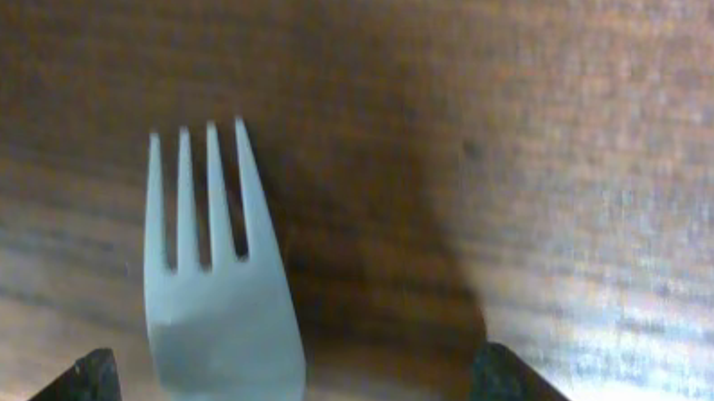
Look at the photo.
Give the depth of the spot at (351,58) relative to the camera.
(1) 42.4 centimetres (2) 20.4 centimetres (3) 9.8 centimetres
(3) 9.8 centimetres
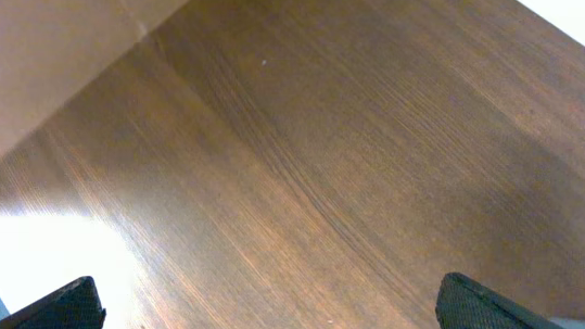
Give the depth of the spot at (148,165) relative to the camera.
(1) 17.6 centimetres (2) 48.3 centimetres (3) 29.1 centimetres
(2) 48.3 centimetres
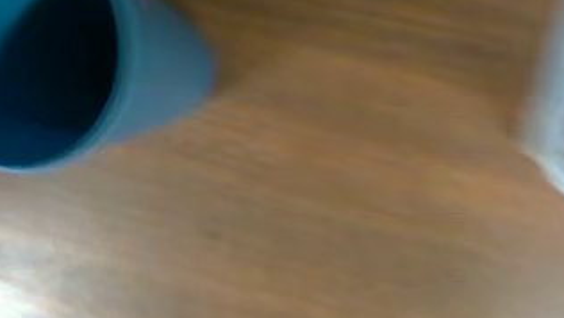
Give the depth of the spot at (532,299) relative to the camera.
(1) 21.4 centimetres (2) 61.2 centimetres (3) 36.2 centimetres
(3) 36.2 centimetres
